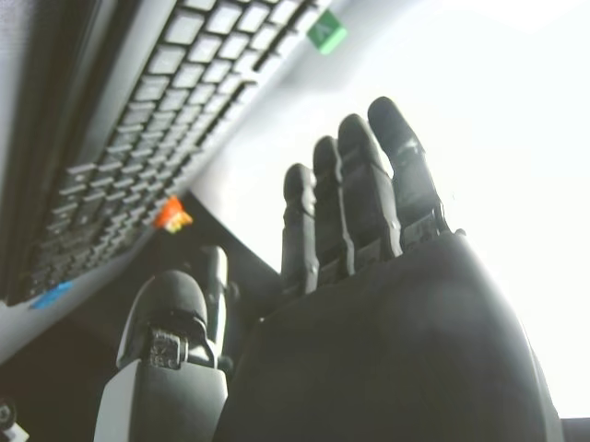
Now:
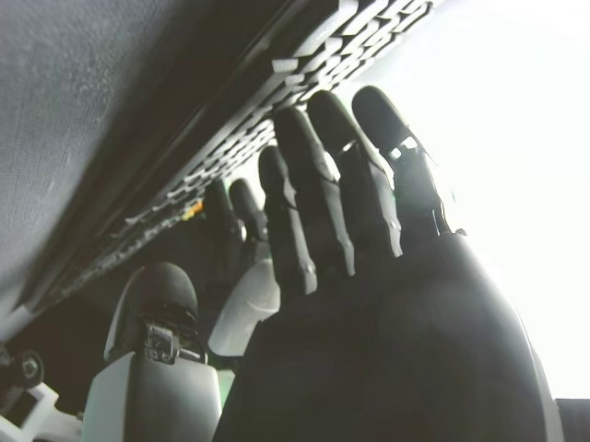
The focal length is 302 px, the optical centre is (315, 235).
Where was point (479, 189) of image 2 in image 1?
[456, 184]
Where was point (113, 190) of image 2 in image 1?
[45, 128]
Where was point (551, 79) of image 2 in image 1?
[507, 69]
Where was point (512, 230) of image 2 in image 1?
[496, 225]
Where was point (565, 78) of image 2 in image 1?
[520, 67]
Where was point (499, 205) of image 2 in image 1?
[478, 200]
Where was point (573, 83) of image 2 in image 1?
[529, 70]
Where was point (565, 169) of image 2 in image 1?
[538, 157]
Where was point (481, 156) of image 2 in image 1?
[452, 150]
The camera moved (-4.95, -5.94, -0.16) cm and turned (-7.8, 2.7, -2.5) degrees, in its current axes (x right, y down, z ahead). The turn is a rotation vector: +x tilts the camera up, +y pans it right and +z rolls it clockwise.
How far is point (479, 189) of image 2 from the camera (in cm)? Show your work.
Match in image 1: (456, 184)
Lens distortion: small
With the camera's turn undone = (456, 184) rotated by (7.8, -2.7, 2.5) degrees = (446, 148)
Parallax in y = 148 − 189 = -41 px
Pixels from centre = 148 − 235 = -87 px
Depth = (focal length × move down − pixels from centre × move ahead) ÷ parallax = (302 × (-5.94) − (-87) × (-0.16)) ÷ (-41) = (-1793.88 − 13.92) ÷ (-41) = -1807.8 ÷ (-41) = 44.1 cm
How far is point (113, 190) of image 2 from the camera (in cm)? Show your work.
Match in image 1: (45, 128)
Lens distortion: small
With the camera's turn undone = (45, 128) rotated by (7.8, -2.7, 2.5) degrees = (5, 59)
Parallax in y = 59 − 190 = -131 px
Pixels from centre = 59 − 235 = -176 px
Depth = (focal length × move down − pixels from centre × move ahead) ÷ parallax = (302 × (-5.94) − (-176) × (-0.16)) ÷ (-131) = (-1793.88 − 28.16) ÷ (-131) = -1822.04 ÷ (-131) = 13.9 cm
